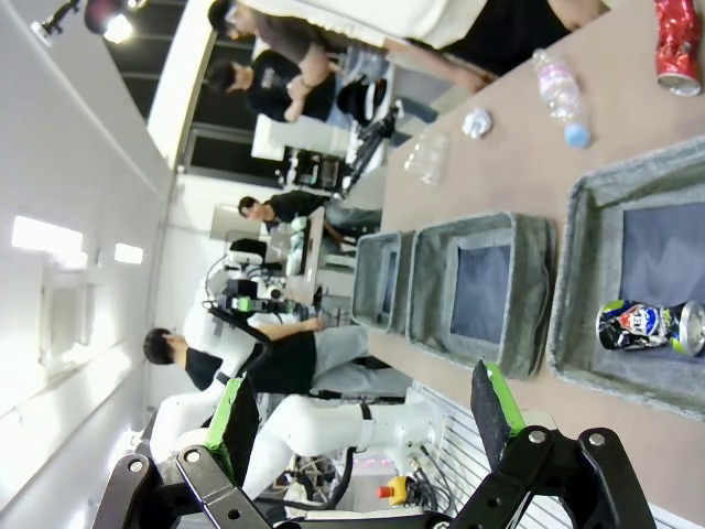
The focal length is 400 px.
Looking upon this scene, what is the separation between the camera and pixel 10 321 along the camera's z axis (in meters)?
1.699

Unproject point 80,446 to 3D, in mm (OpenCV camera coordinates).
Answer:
(-2220, 1431, 2604)

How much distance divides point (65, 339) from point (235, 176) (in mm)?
4102

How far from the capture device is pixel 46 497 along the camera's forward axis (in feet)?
6.027

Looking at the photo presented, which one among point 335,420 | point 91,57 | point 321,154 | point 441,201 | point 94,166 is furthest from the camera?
point 321,154

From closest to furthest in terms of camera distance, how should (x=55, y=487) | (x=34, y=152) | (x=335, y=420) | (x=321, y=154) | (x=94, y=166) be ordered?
(x=335, y=420) < (x=34, y=152) < (x=55, y=487) < (x=94, y=166) < (x=321, y=154)

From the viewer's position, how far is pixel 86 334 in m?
2.814

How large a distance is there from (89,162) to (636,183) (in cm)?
349.9

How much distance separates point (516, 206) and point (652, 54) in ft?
1.057

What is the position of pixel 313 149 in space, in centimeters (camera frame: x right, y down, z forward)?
(-49.0, -171.3, 536.1)

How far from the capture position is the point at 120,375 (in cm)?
381.8

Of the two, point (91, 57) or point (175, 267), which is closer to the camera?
point (91, 57)

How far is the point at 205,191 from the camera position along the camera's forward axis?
5914mm

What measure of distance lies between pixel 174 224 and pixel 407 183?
5.515m

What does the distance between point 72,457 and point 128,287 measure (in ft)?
7.434

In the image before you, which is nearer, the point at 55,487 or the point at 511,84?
the point at 511,84

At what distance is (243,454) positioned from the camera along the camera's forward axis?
0.115 metres

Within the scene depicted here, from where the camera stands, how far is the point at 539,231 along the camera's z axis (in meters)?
0.494

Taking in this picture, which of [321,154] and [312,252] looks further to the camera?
[321,154]

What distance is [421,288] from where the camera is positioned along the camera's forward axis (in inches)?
29.26

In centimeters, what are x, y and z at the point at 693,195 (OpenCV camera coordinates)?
(33.4, -7.6, 28.3)

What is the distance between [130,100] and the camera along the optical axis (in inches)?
134.14

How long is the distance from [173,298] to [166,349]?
4.367 m
